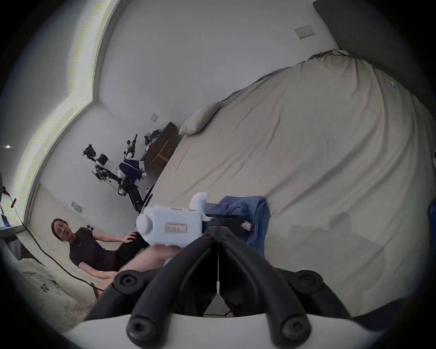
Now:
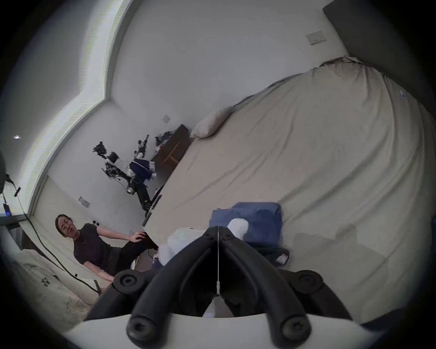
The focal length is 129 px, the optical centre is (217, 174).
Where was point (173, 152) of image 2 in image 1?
[163, 150]
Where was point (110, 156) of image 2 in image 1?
[99, 159]
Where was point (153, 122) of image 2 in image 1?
[141, 121]
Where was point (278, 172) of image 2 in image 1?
[265, 165]
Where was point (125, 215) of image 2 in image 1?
[118, 217]
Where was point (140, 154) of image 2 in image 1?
[130, 154]
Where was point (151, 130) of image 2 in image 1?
[140, 129]
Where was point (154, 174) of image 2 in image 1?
[144, 174]
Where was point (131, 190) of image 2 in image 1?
[122, 191]
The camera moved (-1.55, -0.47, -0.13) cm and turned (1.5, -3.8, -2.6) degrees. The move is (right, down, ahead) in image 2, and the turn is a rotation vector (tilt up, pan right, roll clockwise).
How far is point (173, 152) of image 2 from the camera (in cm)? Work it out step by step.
In image 1: (163, 150)
Lens distortion: too large to triangulate
Depth ~ 168.5 cm
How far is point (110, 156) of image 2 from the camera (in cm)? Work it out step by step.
In image 1: (99, 159)
Lens distortion: too large to triangulate
Depth ~ 120.1 cm
